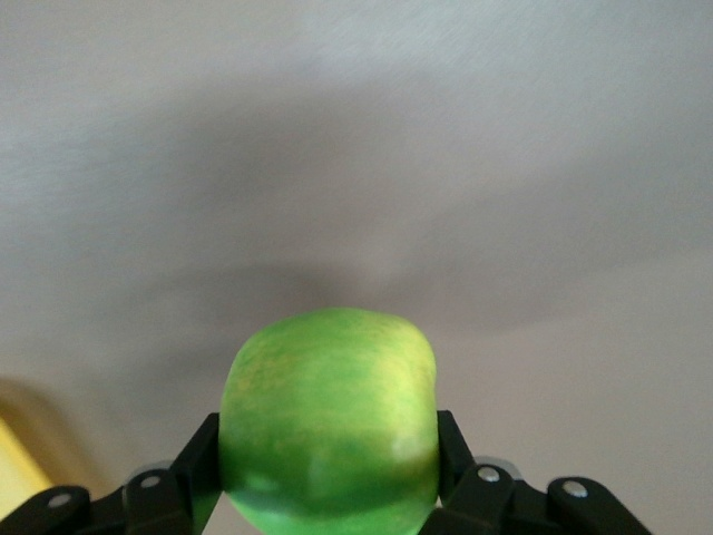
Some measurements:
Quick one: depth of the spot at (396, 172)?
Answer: 22.6 centimetres
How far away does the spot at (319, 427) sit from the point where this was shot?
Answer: 11.5 centimetres
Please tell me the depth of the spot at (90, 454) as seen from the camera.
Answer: 31.3 centimetres
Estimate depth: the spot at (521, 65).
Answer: 20.4 centimetres
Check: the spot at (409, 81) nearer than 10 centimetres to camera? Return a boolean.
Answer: False
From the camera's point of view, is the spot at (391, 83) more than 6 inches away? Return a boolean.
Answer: True
